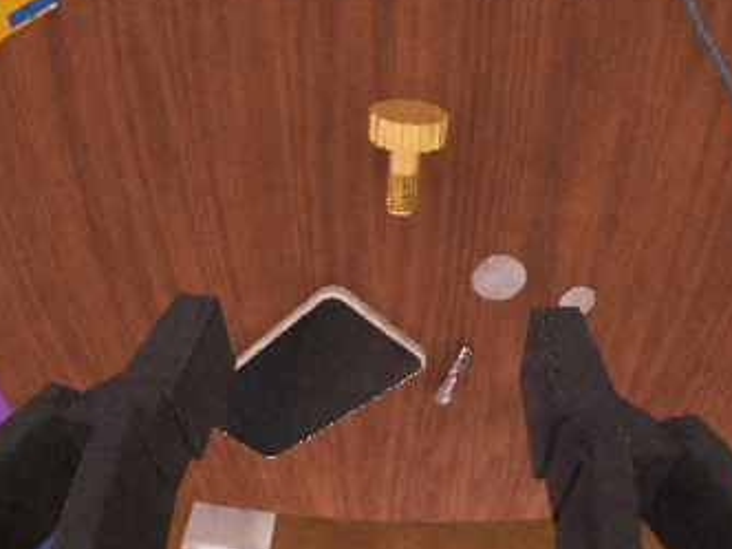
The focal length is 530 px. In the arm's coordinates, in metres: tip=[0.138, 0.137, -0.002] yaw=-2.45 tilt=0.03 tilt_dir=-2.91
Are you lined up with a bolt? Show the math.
Bolt: pixel (406, 133)
Spot straight below the gripper: (390, 160)
Error right in the picture ≈ 0.006 m
Error up in the picture ≈ 0.016 m
Picture right, in the arm's axes = (cos(yaw), sin(yaw)) = (cos(-2.45), sin(-2.45)) = (-0.770, -0.638)
Picture up, in the arm's axes = (-sin(yaw), cos(yaw)) = (0.638, -0.770)
Move = error right * picture right + error up * picture up = 0.006 * (-0.770, -0.638) + 0.016 * (0.638, -0.770) = (0.006, -0.016) m
Goal = tip + move = (0.138, 0.137) + (0.006, -0.016) = (0.144, 0.121) m
Length of the move = sqrt(0.006^2 + (-0.016)^2) = 0.017 m
Lined up (within 0.02 m)? 0.017 < 0.02, so yes
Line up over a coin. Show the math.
Coin: pixel (499, 276)
Spot straight below the gripper: (390, 160)
Error right in the picture ≈ 0.050 m
Error up in the picture ≈ -0.063 m
Picture right, in the arm's axes = (cos(yaw), sin(yaw)) = (cos(-2.45), sin(-2.45)) = (-0.770, -0.638)
Picture up, in the arm's axes = (-sin(yaw), cos(yaw)) = (0.638, -0.770)
Move = error right * picture right + error up * picture up = 0.050 * (-0.770, -0.638) + (-0.063) * (0.638, -0.770) = (-0.079, 0.017) m
Goal = tip + move = (0.138, 0.137) + (-0.079, 0.017) = (0.059, 0.154) m
Length of the move = sqrt((-0.079)^2 + 0.017^2) = 0.081 m
Already lined up (within 0.02 m)? 0.081 >= 0.02, so no
